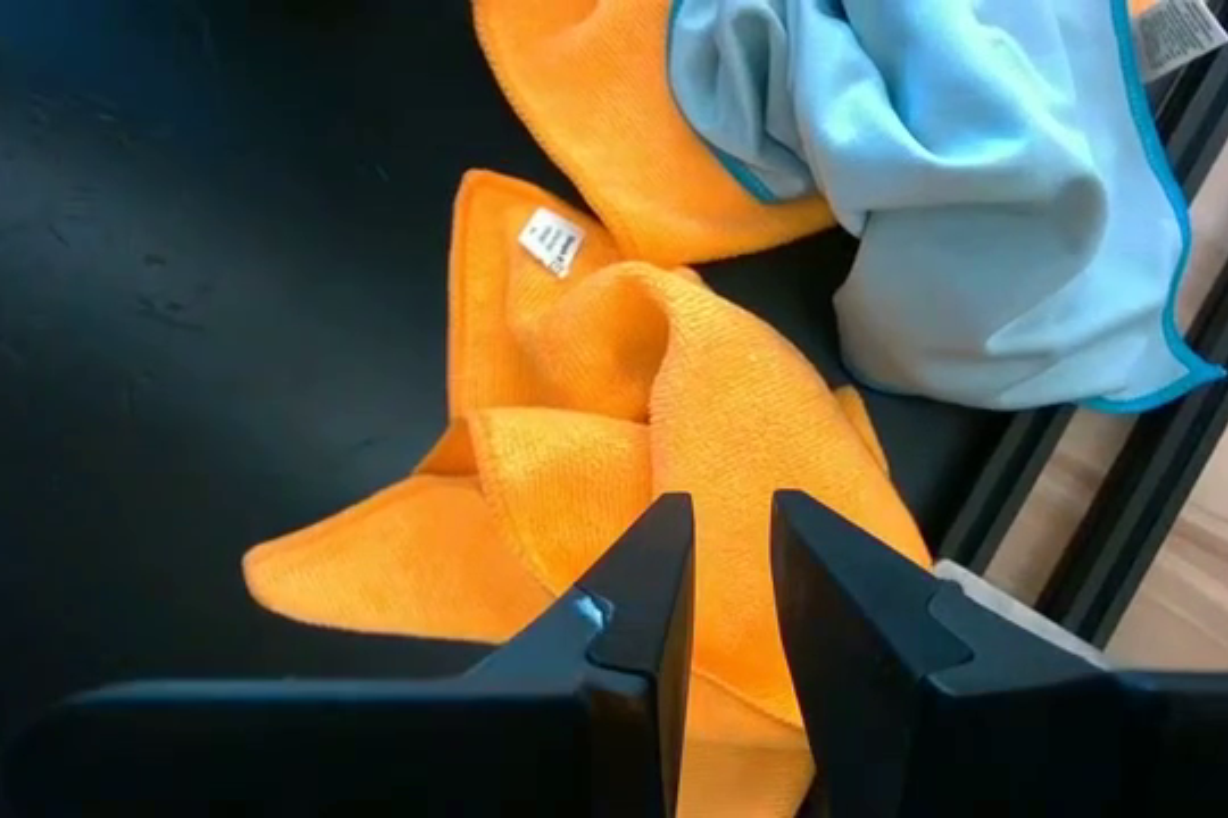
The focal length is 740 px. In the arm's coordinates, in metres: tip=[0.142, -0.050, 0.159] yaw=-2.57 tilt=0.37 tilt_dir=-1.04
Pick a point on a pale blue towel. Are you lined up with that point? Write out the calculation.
Pale blue towel: pixel (978, 207)
Spot straight below the gripper: (710, 473)
Error right in the picture ≈ 0.073 m
Error up in the picture ≈ 0.074 m
Picture right, in the arm's axes = (cos(yaw), sin(yaw)) = (cos(-2.57), sin(-2.57)) = (-0.841, -0.541)
Picture up, in the arm's axes = (-sin(yaw), cos(yaw)) = (0.541, -0.841)
Move = error right * picture right + error up * picture up = 0.073 * (-0.841, -0.541) + 0.074 * (0.541, -0.841) = (-0.021, -0.102) m
Target = tip + move = (0.142, -0.050) + (-0.021, -0.102) = (0.121, -0.152) m
Distance to move = sqrt((-0.021)^2 + (-0.102)^2) = 0.104 m
Lined up (within 0.02 m)? 0.104 >= 0.02, so no
